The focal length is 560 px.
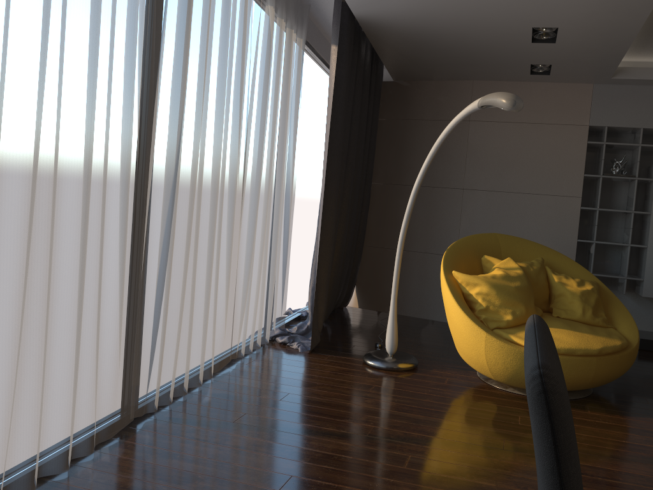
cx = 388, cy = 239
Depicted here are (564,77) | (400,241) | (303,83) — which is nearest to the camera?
(400,241)

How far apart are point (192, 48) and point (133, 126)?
683mm

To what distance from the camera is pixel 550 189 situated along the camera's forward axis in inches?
218

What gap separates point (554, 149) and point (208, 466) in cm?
440

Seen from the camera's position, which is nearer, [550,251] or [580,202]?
[550,251]

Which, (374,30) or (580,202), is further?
(580,202)

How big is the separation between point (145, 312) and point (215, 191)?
2.69ft

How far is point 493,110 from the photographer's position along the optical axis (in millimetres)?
5656

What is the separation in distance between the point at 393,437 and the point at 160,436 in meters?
1.08

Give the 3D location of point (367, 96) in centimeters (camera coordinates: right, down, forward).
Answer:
(-19, -135, 529)

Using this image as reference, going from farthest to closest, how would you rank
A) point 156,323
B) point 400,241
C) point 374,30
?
1. point 374,30
2. point 400,241
3. point 156,323

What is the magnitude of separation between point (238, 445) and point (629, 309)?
4529 millimetres

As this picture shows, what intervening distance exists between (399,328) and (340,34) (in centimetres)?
268

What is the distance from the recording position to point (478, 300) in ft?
12.0

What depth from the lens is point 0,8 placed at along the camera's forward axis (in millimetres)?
1697

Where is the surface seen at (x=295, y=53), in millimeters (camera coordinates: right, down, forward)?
(-725, -1454, 4398)

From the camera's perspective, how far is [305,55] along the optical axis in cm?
491

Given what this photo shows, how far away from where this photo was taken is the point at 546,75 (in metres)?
5.28

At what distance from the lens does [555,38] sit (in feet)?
14.2

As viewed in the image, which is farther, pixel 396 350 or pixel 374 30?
pixel 374 30

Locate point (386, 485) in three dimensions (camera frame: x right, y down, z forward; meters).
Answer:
(-0.01, 1.00, 2.28)

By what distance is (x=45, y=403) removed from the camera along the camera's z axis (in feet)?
6.83

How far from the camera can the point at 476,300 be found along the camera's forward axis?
3677mm
